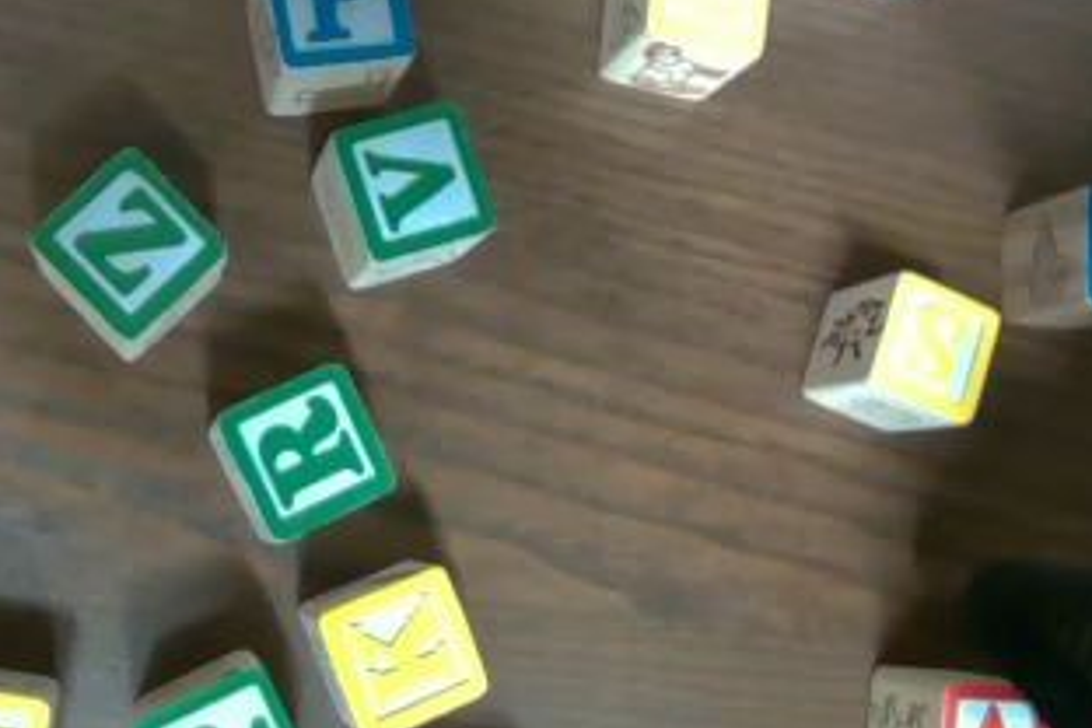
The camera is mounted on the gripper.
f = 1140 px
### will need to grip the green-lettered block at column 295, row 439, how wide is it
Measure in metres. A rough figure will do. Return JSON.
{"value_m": 0.03}

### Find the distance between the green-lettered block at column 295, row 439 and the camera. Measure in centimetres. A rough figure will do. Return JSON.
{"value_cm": 24}

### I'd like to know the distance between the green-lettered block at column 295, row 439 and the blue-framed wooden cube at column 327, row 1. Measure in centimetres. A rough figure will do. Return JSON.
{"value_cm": 9}

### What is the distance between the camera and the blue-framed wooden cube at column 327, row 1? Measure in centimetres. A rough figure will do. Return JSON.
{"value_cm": 24}

